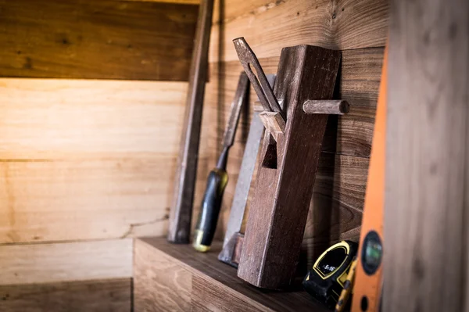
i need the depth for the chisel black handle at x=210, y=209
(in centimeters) Roughly 133.5 cm from the viewpoint.
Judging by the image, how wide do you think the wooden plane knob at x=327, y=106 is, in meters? I'd put it at 0.015 m.
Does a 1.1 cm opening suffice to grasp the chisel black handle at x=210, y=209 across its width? No.
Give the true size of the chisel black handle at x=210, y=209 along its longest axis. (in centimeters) Roughly 12.0 cm.
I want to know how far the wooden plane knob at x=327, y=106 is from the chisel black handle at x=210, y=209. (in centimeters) My estimate is 34.1 cm.
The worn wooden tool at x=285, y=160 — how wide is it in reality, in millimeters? 65 mm
